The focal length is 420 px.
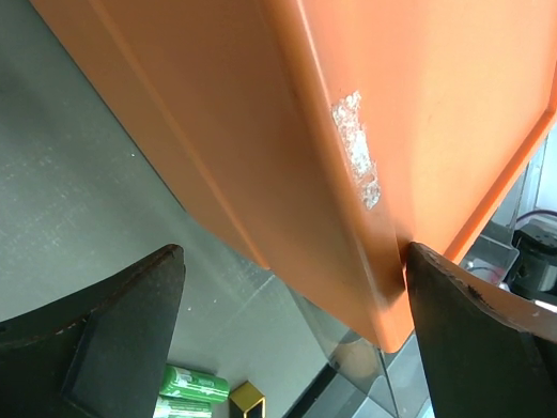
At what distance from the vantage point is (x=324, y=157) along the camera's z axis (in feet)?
0.286

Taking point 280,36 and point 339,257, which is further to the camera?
point 339,257

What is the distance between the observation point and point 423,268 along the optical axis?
124 millimetres

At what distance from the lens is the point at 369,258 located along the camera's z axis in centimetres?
11.5

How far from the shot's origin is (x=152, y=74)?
0.395ft

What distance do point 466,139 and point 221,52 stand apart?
0.095 meters

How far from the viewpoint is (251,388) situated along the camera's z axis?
0.366m

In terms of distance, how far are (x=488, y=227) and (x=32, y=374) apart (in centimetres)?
62.1

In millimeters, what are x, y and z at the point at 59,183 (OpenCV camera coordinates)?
(-102, -12, 195)

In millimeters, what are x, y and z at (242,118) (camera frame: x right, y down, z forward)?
(-9, -22, 100)

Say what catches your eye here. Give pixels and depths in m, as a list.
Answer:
- case [246,407]: 0.349 m
- tubes [192,391]: 0.296 m

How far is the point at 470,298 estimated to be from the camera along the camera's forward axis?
9.2 cm

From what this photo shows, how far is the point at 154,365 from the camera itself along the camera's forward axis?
0.121 meters

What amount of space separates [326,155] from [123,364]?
0.224 feet

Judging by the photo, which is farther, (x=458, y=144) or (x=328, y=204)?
(x=458, y=144)

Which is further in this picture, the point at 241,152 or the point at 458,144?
the point at 458,144

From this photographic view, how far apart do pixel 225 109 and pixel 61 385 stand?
0.067m

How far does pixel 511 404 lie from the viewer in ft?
0.242
